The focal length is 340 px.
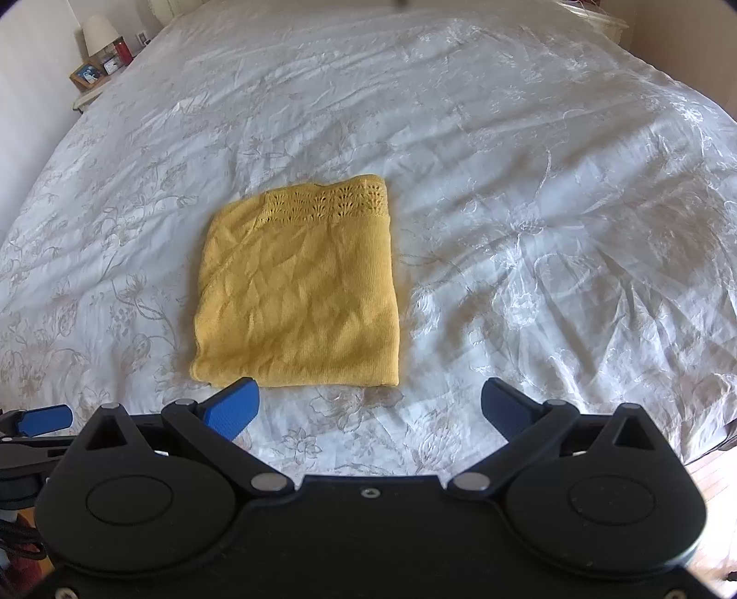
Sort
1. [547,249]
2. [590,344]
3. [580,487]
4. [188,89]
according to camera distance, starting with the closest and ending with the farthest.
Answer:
[580,487], [590,344], [547,249], [188,89]

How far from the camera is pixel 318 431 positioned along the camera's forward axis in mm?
286

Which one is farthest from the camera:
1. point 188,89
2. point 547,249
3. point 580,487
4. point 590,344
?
point 188,89

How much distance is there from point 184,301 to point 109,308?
0.462ft

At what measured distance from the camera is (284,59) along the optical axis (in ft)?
2.066

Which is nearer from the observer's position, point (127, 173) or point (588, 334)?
point (588, 334)

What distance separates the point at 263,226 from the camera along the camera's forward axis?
14.89 inches

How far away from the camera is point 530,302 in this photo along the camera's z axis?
0.317 metres

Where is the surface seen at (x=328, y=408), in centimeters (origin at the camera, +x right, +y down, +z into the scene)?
(-4.1, 9.1, 29.5)

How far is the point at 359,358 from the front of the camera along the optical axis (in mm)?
296

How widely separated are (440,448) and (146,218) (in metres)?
0.511

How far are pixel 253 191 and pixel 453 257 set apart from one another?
28.2 centimetres

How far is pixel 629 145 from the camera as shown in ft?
1.128

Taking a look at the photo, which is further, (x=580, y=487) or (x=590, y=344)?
(x=590, y=344)

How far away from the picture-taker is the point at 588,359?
0.283m

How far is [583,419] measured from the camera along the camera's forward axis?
0.079 meters

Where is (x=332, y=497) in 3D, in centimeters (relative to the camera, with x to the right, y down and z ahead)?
(-0.7, 3.4, 5.4)

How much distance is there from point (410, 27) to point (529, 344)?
832mm

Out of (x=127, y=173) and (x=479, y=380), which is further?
(x=127, y=173)

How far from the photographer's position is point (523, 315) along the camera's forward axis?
312 millimetres

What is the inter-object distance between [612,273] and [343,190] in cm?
31.8

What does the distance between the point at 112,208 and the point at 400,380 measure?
0.570 m

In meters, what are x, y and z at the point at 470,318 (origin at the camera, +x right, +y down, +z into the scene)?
(0.091, 0.012, 0.315)
